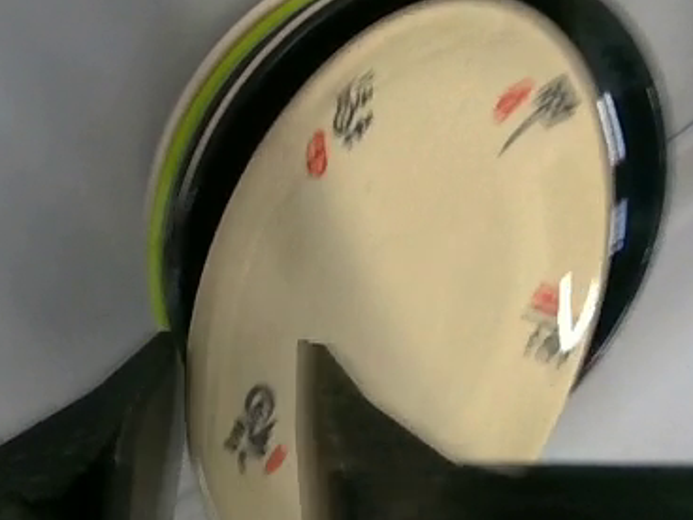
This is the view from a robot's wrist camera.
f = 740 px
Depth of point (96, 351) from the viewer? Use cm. 22.4 centimetres
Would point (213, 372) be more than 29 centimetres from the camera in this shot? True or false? False
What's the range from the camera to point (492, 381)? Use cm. 19.3 centimetres
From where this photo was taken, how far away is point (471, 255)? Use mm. 177 millimetres
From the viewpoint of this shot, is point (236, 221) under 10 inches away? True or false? True
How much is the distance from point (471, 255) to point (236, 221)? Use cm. 6.6 centimetres
